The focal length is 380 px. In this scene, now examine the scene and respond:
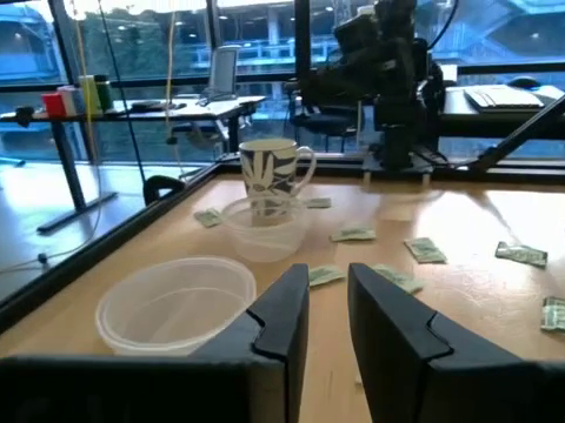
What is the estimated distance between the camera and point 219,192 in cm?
70.6

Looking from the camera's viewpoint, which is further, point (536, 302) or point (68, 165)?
point (68, 165)

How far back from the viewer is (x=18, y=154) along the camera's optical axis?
13.111 ft

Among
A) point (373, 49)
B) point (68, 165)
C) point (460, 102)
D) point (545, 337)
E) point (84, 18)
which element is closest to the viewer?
point (545, 337)

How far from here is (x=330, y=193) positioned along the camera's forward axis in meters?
0.677

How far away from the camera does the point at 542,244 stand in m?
0.465

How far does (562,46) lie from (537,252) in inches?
117.96

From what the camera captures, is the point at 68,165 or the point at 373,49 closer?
the point at 373,49

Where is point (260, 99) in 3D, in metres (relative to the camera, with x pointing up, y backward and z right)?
(0.737, -2.504, -0.143)

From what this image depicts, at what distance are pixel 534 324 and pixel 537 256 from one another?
13.8 cm

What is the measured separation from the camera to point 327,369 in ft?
0.989

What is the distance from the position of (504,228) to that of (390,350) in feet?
1.725

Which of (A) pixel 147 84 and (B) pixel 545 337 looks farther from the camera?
(A) pixel 147 84

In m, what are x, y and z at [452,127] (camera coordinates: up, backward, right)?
(0.212, -0.955, 0.428)

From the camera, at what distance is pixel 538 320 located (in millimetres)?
341

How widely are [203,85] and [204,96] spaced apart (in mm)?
792

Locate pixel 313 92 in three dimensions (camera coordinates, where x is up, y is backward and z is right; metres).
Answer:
(0.171, -0.545, 0.045)

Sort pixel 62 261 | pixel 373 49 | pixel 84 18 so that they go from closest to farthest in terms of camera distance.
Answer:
pixel 62 261 → pixel 373 49 → pixel 84 18

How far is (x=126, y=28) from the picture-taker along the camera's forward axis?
325.9cm

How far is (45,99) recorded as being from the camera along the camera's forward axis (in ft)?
7.255

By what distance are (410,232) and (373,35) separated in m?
0.285

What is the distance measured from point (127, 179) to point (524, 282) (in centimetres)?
363.2

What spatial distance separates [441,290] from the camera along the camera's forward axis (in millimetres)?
390
